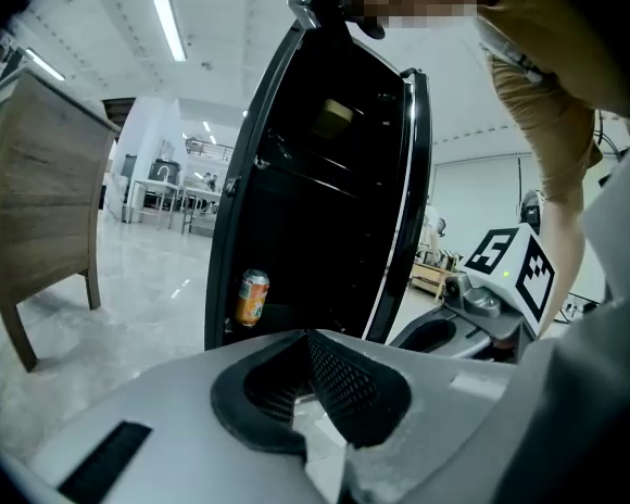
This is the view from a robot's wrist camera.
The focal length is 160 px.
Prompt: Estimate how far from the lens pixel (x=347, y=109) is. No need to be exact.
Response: about 0.40 meters

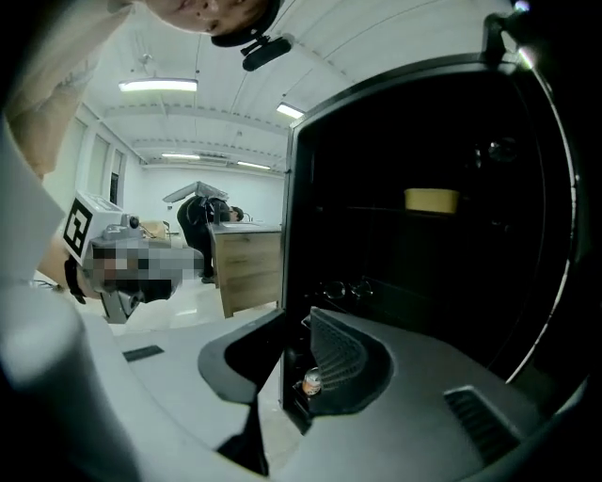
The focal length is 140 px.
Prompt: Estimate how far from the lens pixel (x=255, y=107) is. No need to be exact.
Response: about 2.18 meters

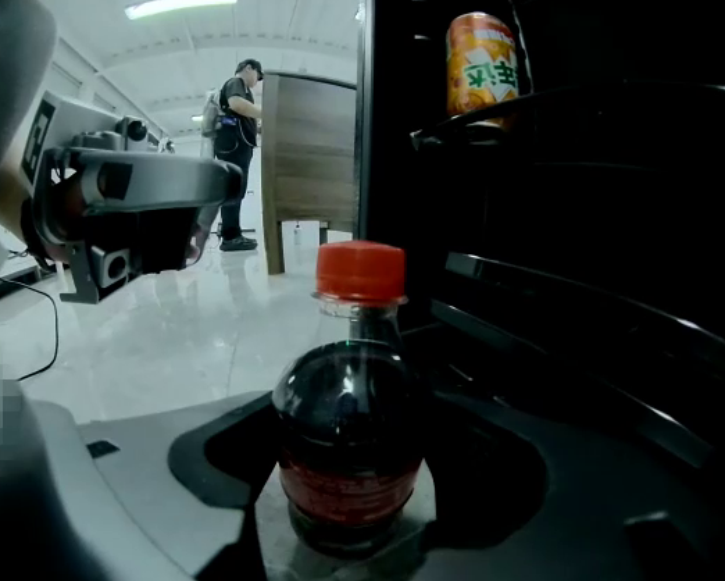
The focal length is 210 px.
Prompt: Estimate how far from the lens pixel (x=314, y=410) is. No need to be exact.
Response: about 0.08 meters

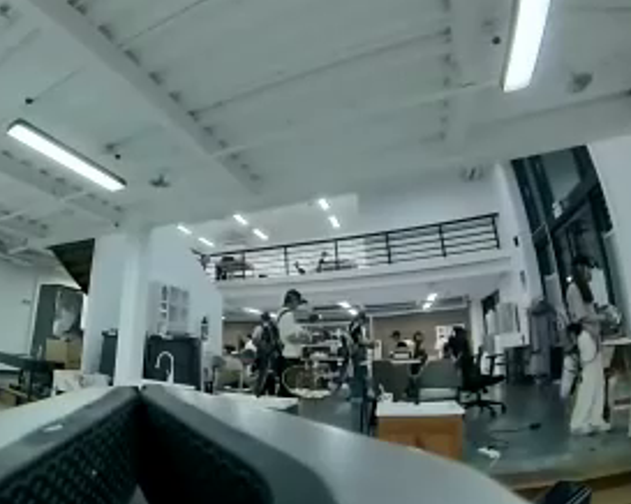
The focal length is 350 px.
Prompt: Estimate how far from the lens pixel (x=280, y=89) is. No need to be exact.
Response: about 2.44 meters

